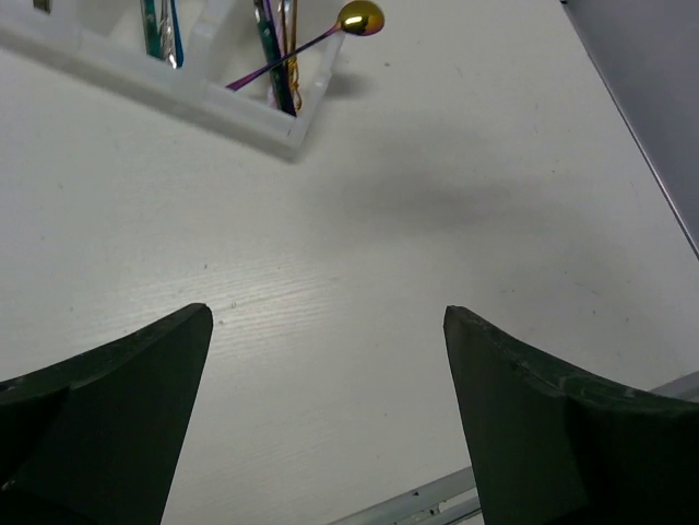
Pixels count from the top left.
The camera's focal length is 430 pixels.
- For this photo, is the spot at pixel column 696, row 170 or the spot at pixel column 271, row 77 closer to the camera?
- The spot at pixel column 271, row 77.
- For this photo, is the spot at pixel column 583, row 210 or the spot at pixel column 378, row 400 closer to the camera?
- The spot at pixel column 378, row 400.
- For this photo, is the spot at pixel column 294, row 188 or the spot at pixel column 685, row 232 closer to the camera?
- The spot at pixel column 294, row 188.
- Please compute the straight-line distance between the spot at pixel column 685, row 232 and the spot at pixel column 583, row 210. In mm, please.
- Roughly 187 mm.
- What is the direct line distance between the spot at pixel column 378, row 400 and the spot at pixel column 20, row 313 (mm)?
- Roughly 316 mm.
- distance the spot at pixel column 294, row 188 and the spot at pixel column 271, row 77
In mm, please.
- Roughly 123 mm.
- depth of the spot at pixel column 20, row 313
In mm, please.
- Roughly 346 mm.
